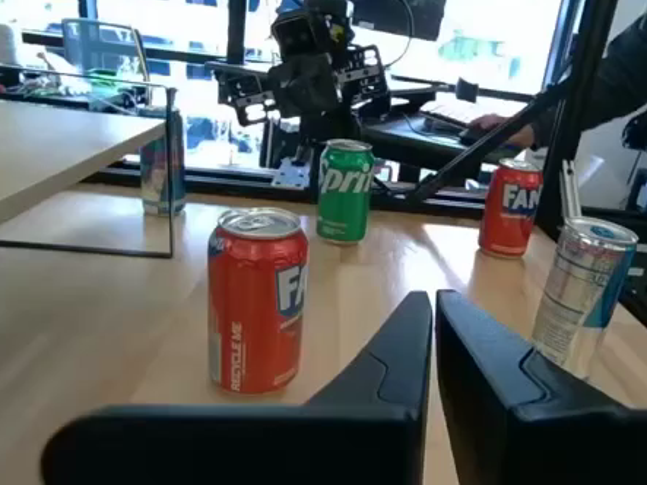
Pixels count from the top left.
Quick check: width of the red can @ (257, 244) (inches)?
2.4 inches
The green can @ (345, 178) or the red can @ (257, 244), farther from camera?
The green can
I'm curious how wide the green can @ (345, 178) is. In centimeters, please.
6.0 centimeters
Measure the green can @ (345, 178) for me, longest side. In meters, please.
0.125 meters
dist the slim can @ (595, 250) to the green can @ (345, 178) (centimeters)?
30.5 centimeters
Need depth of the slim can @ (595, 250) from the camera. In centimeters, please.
33.6 centimeters
